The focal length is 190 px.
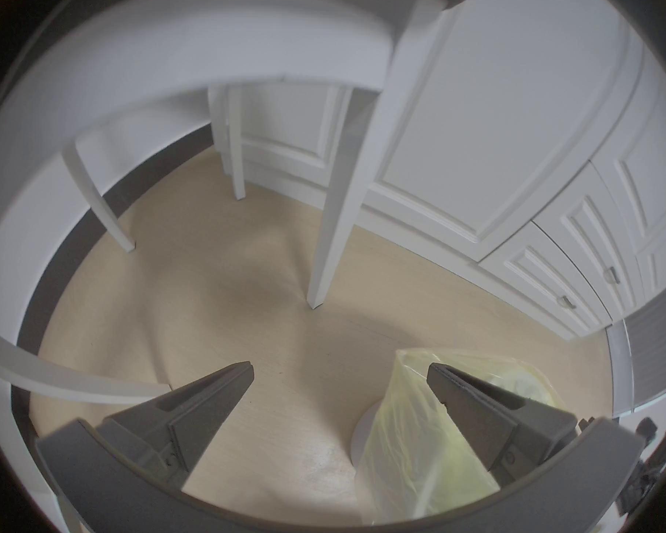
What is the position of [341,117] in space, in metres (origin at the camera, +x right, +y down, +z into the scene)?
(0.014, -0.281, 0.304)

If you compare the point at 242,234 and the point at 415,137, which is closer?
the point at 415,137

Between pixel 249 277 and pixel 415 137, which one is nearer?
pixel 415 137

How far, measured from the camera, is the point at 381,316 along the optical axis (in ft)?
1.293

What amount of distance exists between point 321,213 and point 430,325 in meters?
0.401

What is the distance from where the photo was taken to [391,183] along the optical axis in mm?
378

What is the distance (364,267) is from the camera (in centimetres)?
45.4

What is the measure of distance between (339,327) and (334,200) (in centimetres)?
26.7

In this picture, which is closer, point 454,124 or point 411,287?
point 454,124

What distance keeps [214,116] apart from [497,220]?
0.710 meters

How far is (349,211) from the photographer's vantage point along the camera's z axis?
6.71 inches

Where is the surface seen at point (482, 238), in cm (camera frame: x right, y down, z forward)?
(35.3, -6.8, 37.4)

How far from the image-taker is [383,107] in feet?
0.304

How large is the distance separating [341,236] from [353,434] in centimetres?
32.6

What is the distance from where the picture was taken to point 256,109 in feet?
1.092

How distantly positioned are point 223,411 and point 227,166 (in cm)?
64.7

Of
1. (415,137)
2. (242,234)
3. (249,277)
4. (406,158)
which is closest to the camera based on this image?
(415,137)

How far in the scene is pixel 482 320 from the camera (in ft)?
1.443

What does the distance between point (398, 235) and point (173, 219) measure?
1.987ft

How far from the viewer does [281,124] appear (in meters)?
0.350

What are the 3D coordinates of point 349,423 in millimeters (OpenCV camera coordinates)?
(27, 273, 271)

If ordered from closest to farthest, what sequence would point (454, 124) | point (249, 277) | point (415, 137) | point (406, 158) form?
point (454, 124), point (415, 137), point (406, 158), point (249, 277)

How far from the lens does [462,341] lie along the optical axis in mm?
394
